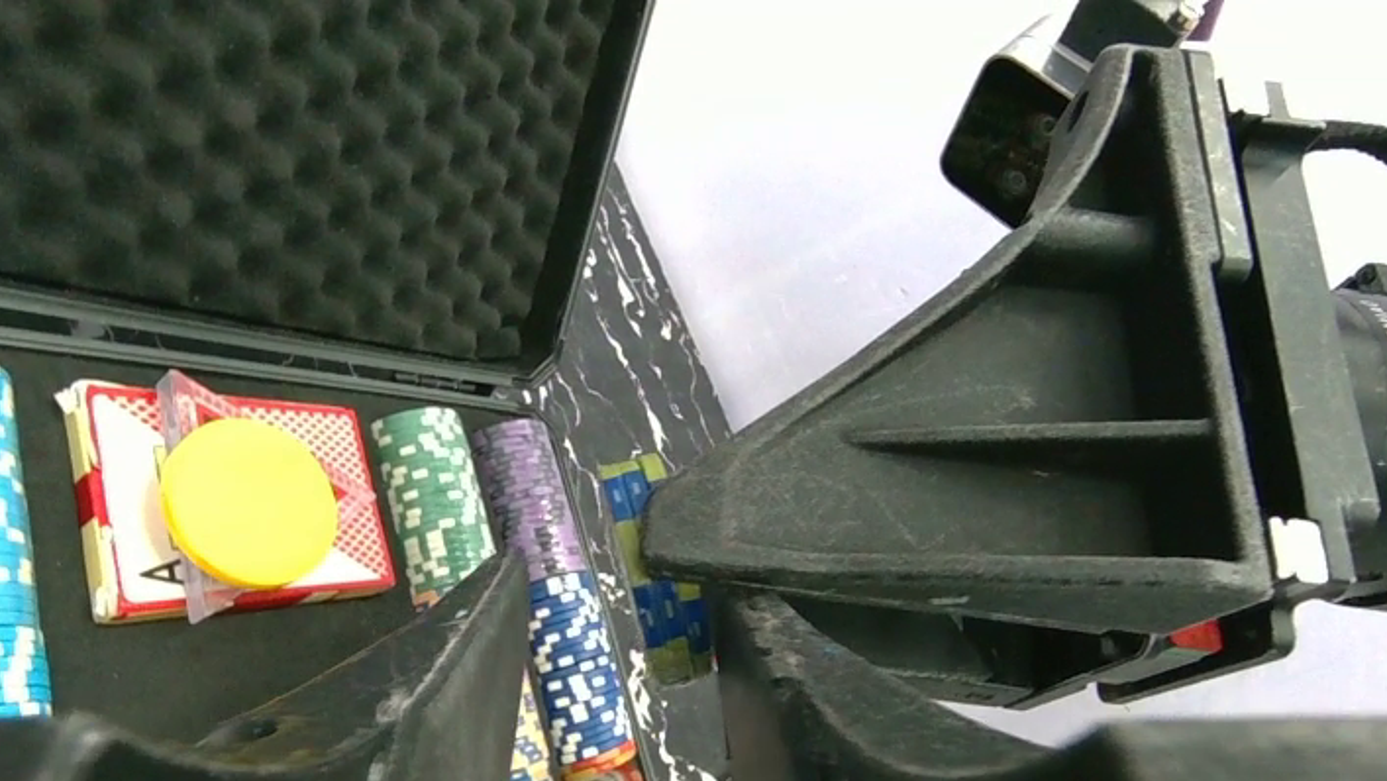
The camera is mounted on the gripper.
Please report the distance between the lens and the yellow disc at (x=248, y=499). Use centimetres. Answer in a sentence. Along the camera's viewing axis, the yellow disc at (x=248, y=499) is 23.4 cm out.
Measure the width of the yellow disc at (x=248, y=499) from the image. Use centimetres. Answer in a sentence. In reality, the yellow disc at (x=248, y=499) is 4.9 cm wide.
